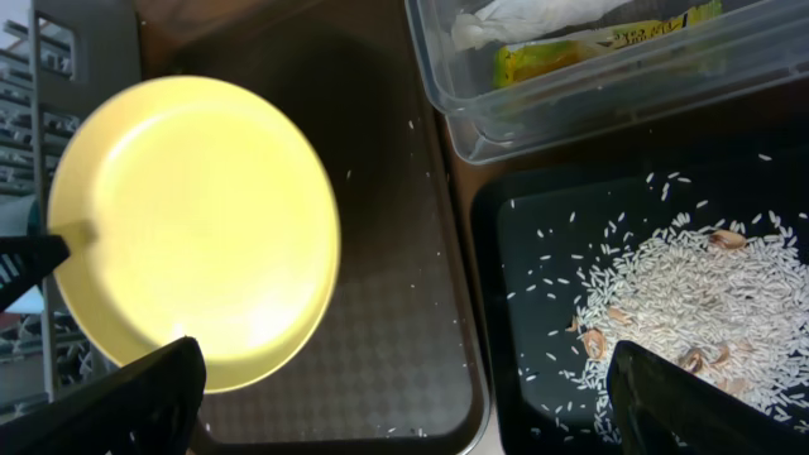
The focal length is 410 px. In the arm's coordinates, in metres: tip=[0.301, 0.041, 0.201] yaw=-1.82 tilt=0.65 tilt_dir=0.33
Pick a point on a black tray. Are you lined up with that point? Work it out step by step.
Black tray: at (748, 185)
Going straight down, the gripper lands at: (517, 306)
Error right in the picture ≈ 0.135 m
Error up in the picture ≈ 0.076 m
Picture right, in the arm's axes = (cos(yaw), sin(yaw)) = (cos(-1.82), sin(-1.82)) = (-0.247, -0.969)
Picture up, in the arm's axes = (-sin(yaw), cos(yaw)) = (0.969, -0.247)
Move = error right × picture right + error up × picture up = 0.135 × (-0.247, -0.969) + 0.076 × (0.969, -0.247) = (0.040, -0.150) m
New position = tip + move = (0.301, 0.041) + (0.040, -0.150) = (0.341, -0.109) m
Length of the move = √(0.040² + (-0.150)²) = 0.155 m
Lined up (within 0.02 m)? 0.155 ≥ 0.02, so no
